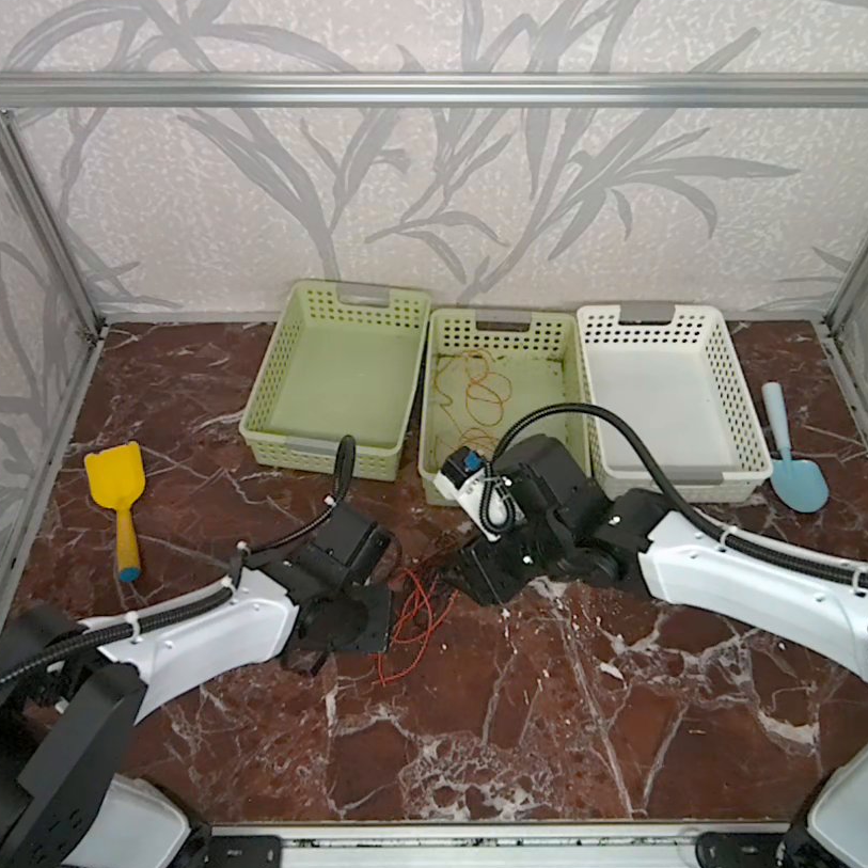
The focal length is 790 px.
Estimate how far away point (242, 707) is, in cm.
85.9
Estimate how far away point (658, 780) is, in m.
0.815
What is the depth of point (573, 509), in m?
0.675
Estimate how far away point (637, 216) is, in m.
1.147
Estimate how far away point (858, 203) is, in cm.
112.8
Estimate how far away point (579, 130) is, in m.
1.042
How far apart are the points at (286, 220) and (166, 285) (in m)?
0.239
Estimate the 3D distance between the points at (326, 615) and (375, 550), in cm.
9.8
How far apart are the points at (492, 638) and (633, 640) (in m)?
0.164
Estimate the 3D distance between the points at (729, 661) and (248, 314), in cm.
85.4
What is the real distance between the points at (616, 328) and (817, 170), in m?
0.344
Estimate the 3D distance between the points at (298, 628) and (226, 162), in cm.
67.8
